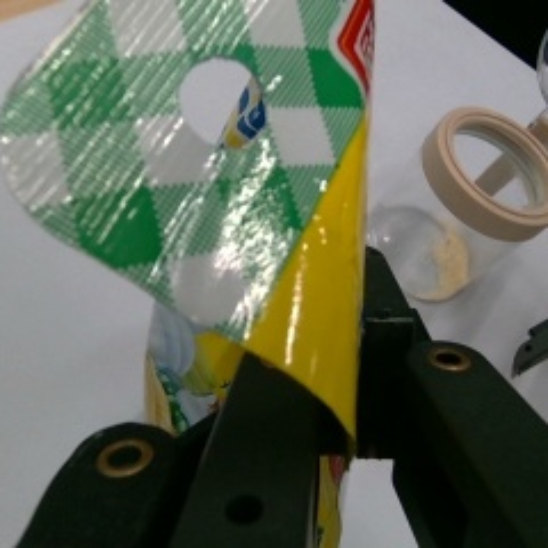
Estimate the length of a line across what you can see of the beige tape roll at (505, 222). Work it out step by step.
Physical span: about 7.6 cm
Edge pixels: (441, 122), (546, 227)
Apparent span = sqrt((546 - 441)^2 + (227 - 122)^2) = 148 px
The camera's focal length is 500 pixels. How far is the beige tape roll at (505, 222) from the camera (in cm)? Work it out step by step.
Distance from the camera = focal length * physical span / apparent span = 500 * 7.6 / 148 = 25.7 cm
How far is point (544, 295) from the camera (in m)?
0.357
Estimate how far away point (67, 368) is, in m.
0.234
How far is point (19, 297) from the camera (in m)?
0.243
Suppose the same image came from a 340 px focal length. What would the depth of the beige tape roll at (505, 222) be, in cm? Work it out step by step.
Distance from the camera = focal length * physical span / apparent span = 340 * 7.6 / 148 = 17.5 cm
